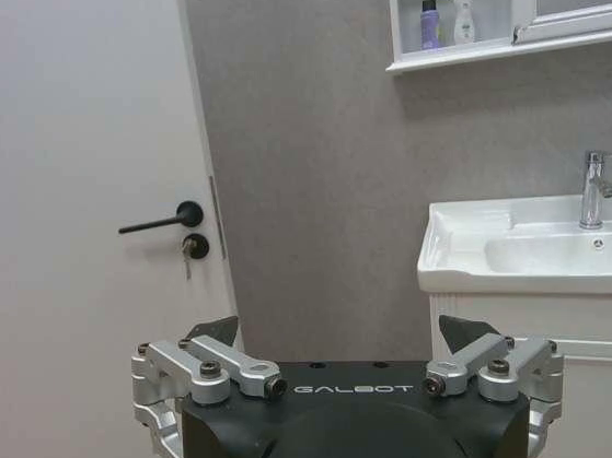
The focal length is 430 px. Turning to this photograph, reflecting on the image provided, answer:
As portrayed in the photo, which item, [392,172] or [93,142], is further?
[392,172]

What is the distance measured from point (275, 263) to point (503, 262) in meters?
0.713

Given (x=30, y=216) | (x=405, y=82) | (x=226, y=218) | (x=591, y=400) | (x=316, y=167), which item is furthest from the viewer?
(x=226, y=218)

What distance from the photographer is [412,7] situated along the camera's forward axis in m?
1.110

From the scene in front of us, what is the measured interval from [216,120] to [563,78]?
98.5 centimetres

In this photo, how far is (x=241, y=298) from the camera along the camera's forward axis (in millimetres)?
1526

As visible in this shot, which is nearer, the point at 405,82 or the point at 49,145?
the point at 49,145

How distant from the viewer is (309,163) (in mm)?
1311

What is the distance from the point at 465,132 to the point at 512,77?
176 millimetres

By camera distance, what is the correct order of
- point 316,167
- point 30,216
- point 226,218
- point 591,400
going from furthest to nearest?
1. point 226,218
2. point 316,167
3. point 30,216
4. point 591,400

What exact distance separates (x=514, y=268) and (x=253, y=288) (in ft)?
2.752

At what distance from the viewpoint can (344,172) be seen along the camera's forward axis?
4.208 ft

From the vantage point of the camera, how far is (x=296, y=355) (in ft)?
4.966

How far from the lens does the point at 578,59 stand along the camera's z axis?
101.8 centimetres

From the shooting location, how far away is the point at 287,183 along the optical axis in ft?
4.435

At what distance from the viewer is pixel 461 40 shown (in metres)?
1.016

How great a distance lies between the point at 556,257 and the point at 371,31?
0.757 metres

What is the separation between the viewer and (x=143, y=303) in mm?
884

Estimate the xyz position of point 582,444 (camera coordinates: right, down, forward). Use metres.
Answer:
(0.532, 0.414, 0.806)

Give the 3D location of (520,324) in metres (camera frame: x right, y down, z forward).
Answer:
(0.397, 0.176, 0.781)

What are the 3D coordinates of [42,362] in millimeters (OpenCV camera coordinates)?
(-577, 292, 949)

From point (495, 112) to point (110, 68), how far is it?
2.995 feet

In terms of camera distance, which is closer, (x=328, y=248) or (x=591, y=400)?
(x=591, y=400)
